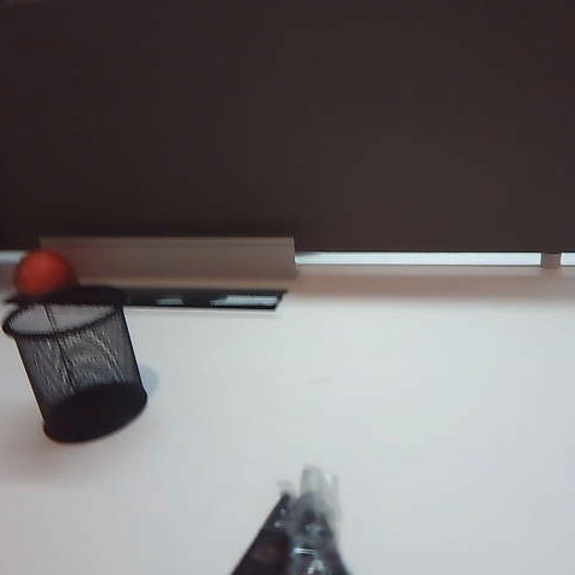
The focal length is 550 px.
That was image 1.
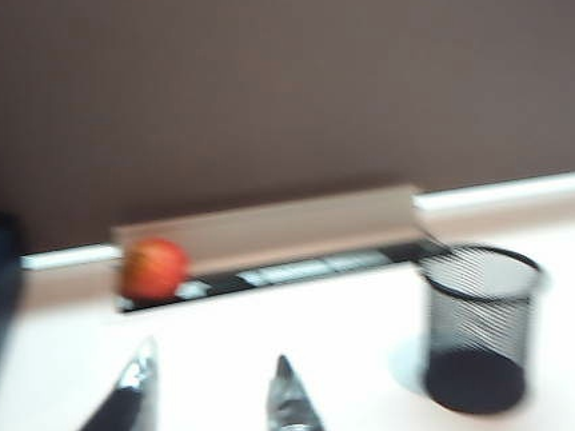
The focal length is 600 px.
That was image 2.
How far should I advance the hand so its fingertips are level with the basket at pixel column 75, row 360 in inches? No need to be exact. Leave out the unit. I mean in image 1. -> 10
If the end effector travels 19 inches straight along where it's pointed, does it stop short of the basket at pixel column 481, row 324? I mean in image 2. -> No
